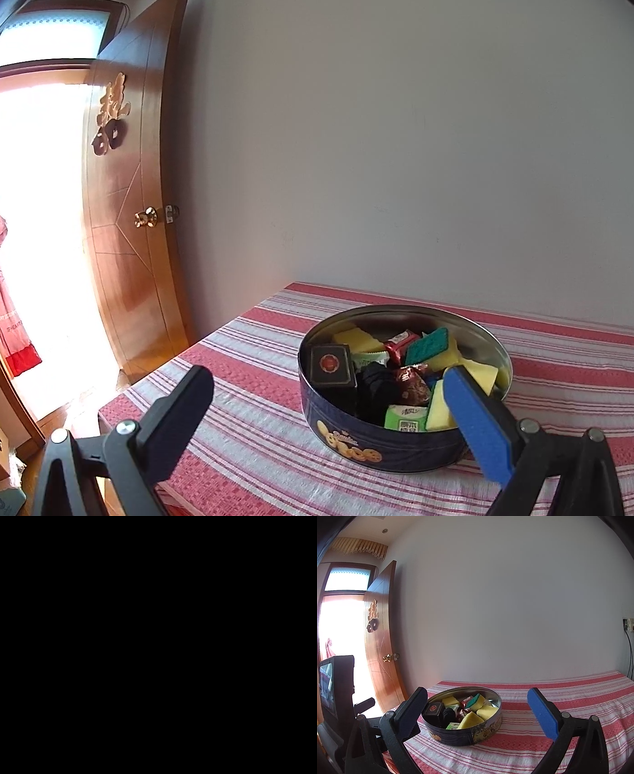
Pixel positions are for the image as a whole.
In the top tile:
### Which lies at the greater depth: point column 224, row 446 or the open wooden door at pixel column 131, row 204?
open wooden door at pixel column 131, row 204

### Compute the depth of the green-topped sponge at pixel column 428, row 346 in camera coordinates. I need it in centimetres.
31.4

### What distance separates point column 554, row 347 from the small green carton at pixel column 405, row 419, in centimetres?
35.2

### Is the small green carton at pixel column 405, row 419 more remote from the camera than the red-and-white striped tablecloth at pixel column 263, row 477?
Yes

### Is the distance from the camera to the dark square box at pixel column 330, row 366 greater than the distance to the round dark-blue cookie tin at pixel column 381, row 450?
Yes

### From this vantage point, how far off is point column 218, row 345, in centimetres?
42.6

